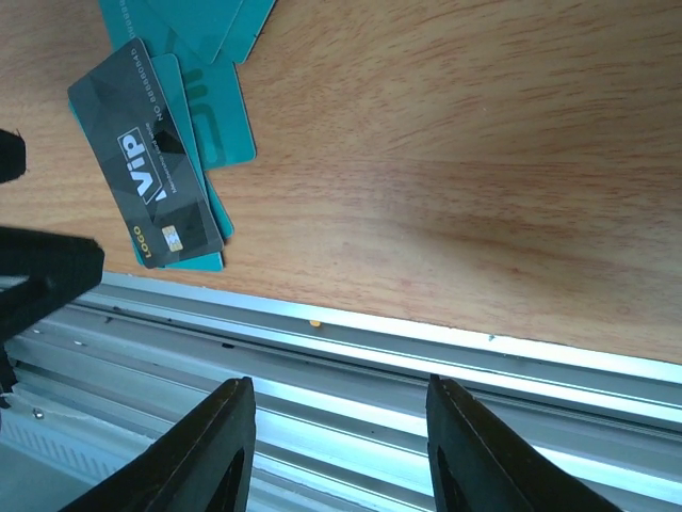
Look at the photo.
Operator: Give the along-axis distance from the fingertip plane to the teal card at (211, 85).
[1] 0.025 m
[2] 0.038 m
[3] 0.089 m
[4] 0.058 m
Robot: 3
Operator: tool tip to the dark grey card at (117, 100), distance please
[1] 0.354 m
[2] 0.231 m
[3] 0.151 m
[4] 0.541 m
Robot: 3
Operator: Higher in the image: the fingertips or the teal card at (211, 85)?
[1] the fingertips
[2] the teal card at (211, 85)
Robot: 2
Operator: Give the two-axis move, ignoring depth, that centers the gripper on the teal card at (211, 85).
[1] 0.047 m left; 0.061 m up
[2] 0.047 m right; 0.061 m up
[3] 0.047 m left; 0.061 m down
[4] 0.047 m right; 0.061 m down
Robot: 1
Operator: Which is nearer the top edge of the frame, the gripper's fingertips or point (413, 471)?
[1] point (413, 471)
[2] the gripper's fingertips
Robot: 2
